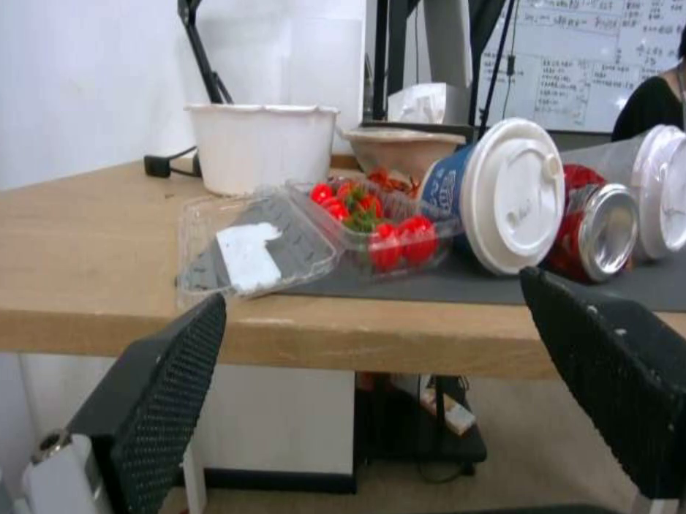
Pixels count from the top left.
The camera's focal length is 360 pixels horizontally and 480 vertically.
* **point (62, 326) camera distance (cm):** 20.8
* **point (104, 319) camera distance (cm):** 20.7
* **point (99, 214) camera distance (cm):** 39.3
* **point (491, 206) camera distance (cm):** 24.7
